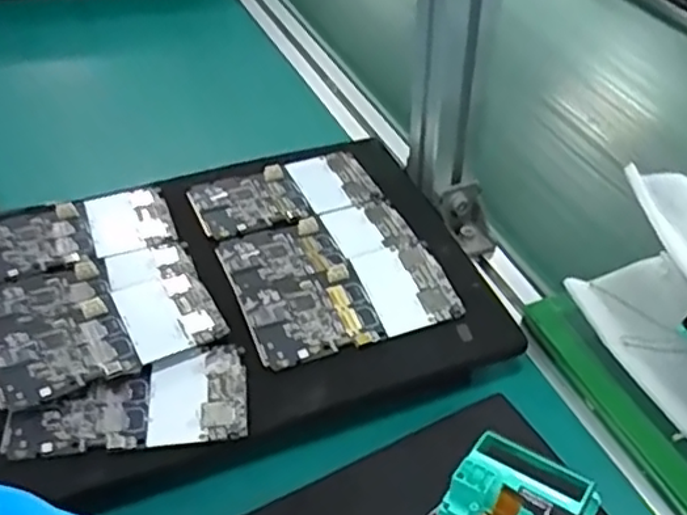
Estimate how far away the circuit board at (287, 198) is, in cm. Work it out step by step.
Endpoints: (196, 217), (366, 171)
Actual size ≈ 12.9 cm
Apparent size = √((366 - 196)² + (217 - 171)²) = 176 px
Focal length ≈ 740 px
Distance from the camera = focal length · actual size / apparent size = 740 · 12.9 / 176 = 54.2 cm
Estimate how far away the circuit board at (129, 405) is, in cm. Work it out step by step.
Endpoints: (5, 420), (247, 392)
Actual size ≈ 13.7 cm
Apparent size = √((247 - 5)² + (420 - 392)²) = 244 px
Distance from the camera = focal length · actual size / apparent size = 740 · 13.7 / 244 = 41.5 cm
